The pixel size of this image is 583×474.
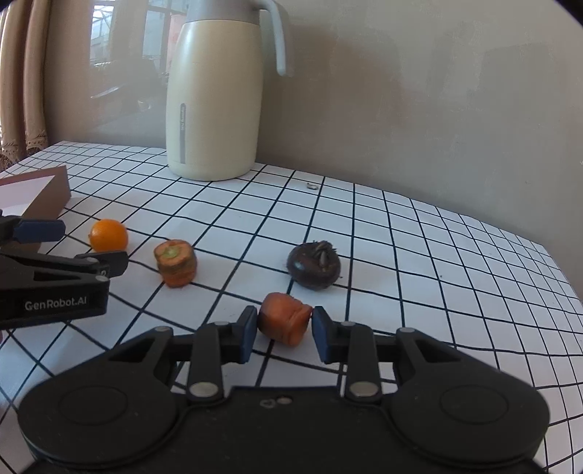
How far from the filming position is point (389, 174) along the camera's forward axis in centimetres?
41.0

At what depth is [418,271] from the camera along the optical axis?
0.831 feet

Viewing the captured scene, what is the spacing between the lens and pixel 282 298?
0.14m

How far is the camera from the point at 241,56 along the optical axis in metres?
0.27

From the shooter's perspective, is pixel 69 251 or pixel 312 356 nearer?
pixel 312 356

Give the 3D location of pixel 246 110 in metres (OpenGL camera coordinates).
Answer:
(-0.050, 0.174, -0.313)

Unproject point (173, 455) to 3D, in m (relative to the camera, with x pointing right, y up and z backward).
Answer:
(-0.020, -0.038, -0.036)

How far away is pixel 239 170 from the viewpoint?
361 mm

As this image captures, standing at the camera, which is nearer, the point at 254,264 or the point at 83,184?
the point at 254,264

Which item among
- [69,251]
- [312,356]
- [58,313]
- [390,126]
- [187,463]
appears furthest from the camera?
[390,126]

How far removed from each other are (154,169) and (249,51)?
0.22 metres

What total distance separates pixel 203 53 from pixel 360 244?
287 millimetres

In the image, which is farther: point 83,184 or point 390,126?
point 390,126

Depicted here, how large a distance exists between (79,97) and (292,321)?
2.334 feet

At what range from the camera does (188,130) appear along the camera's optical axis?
0.30 meters

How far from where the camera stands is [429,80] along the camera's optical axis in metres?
0.31

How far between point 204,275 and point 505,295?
321 millimetres

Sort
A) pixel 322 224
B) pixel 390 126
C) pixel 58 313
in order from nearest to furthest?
1. pixel 58 313
2. pixel 322 224
3. pixel 390 126

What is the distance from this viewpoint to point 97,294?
0.11 meters

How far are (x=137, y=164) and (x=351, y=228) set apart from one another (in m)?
0.34

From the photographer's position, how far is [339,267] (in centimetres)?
21.1

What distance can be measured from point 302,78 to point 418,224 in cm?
27.5

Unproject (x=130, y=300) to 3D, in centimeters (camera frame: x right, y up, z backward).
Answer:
(-11.6, -4.0, -17.7)
